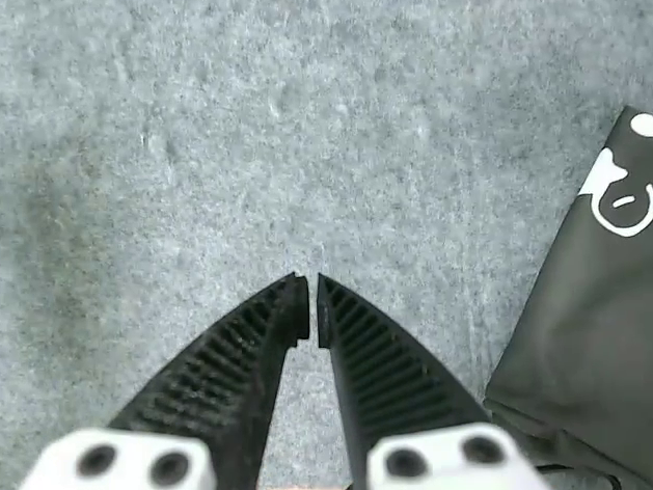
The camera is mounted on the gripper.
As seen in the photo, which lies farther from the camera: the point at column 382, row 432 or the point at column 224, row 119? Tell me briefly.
Looks like the point at column 224, row 119.
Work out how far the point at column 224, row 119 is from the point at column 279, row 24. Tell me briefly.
My estimate is 2.0 inches.
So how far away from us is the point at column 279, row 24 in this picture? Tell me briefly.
I'd estimate 8.6 inches.
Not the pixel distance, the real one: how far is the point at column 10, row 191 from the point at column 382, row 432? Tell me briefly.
I'd say 9.7 inches.
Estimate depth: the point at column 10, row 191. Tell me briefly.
The depth is 9.7 inches.
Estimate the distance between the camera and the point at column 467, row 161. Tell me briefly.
Roughly 8.7 inches.
